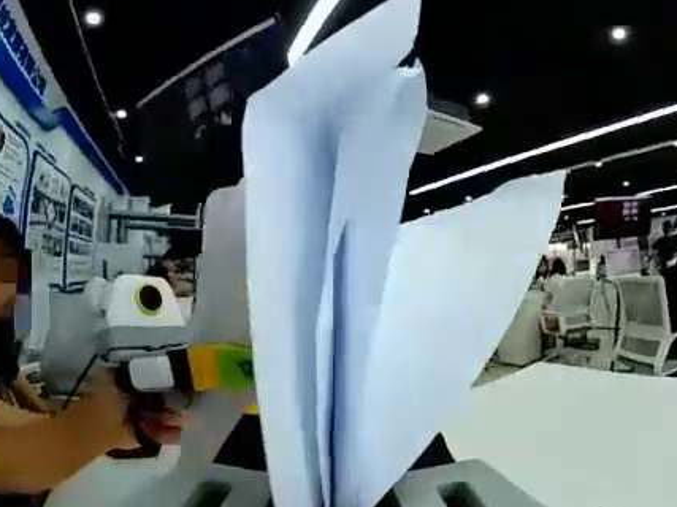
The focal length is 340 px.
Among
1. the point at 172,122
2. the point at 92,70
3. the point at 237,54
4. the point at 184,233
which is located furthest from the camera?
the point at 184,233

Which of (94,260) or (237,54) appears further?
(94,260)

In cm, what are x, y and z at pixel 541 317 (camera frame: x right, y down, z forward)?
(218.9, 72.6, 308.8)

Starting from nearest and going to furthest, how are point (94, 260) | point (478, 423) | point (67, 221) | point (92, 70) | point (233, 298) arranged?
1. point (233, 298)
2. point (478, 423)
3. point (92, 70)
4. point (67, 221)
5. point (94, 260)

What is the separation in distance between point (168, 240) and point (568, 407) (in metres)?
5.118

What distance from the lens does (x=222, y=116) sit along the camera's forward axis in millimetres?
711

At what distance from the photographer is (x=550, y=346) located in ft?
10.327

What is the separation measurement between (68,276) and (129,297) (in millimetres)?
3639

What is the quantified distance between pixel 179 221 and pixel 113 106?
201.2cm

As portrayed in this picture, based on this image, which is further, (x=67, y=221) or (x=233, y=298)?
(x=67, y=221)

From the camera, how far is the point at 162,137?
2.693 feet

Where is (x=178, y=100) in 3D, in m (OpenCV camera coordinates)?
(-0.435, -0.409, 0.760)

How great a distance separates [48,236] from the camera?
2141mm

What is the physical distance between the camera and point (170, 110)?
30.84 inches

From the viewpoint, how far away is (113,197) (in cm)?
436.6

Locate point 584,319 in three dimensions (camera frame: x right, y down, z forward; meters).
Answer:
(2.584, 0.739, 2.773)

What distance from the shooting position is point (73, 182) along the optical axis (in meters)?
2.682

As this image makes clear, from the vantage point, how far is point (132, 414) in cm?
22.0

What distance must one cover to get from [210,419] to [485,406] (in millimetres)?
645

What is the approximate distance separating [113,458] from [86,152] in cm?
395.1

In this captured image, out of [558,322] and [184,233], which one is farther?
[184,233]

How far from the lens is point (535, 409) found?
56.8 cm

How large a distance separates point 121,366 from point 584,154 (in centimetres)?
581.0
